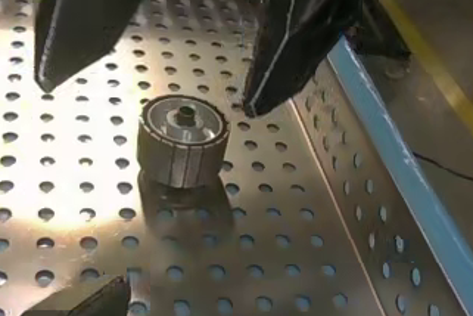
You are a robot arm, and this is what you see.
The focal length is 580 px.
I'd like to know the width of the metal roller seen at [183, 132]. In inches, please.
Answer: I'd say 1.3 in.
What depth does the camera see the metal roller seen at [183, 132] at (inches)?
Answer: The metal roller seen at [183, 132] sits about 8.9 in away.
